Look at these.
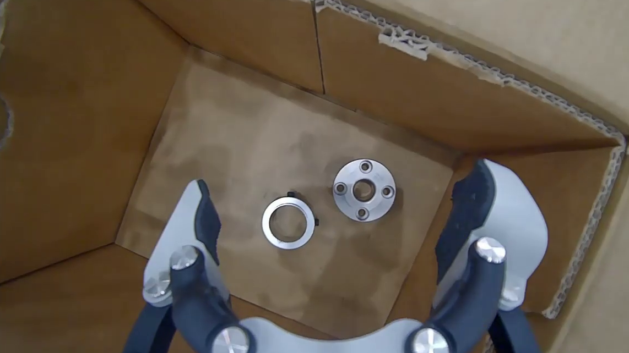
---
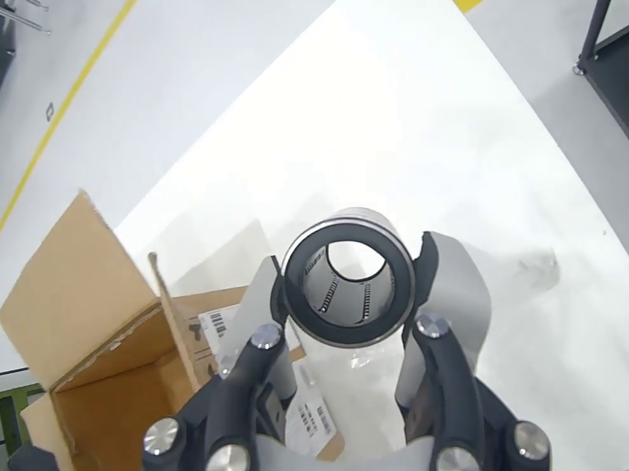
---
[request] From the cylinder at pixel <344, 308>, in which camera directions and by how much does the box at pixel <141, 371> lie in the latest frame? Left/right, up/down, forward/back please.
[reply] Left 34.9 cm / down 16.0 cm / forward 36.9 cm
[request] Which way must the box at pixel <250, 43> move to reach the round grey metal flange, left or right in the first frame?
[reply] Right
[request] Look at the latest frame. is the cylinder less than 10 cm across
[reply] Yes
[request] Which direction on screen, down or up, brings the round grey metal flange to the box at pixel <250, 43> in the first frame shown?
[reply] Up
